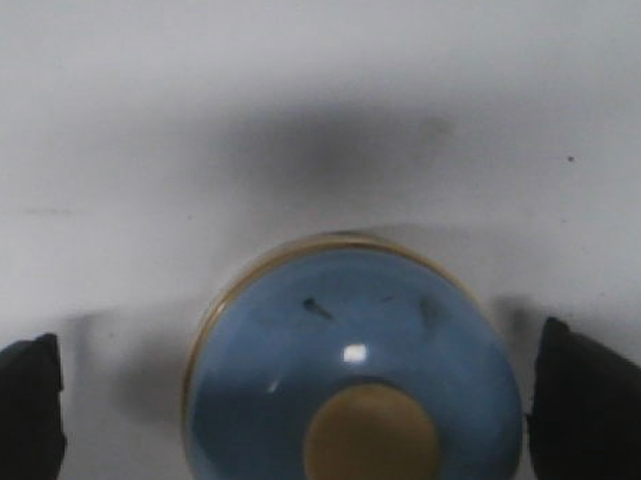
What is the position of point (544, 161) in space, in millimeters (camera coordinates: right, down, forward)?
(47, -16, 143)

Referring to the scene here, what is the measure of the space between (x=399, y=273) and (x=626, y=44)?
75 millimetres

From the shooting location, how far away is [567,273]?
143 millimetres

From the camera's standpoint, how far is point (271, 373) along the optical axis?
107 mm

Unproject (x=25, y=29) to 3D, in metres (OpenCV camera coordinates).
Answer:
(-0.061, -0.044, 0.138)

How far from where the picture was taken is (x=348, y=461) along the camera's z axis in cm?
10.0

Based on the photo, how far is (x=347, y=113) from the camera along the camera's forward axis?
14.1cm

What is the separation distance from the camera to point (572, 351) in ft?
0.319

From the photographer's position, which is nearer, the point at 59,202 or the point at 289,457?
the point at 289,457

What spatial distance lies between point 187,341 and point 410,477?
0.189 ft

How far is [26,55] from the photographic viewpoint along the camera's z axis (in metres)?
0.138

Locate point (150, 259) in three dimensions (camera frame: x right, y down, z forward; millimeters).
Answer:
(-35, 4, 139)

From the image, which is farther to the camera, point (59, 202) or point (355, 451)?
point (59, 202)

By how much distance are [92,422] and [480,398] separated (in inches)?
3.09

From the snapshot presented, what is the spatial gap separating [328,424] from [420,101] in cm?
7.3

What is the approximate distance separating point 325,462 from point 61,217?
0.249 feet

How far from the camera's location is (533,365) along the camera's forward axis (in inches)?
5.63

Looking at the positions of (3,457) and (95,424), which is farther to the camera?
(95,424)

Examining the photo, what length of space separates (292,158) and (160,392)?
55mm

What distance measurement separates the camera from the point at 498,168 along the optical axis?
0.143m

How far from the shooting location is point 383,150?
0.142m
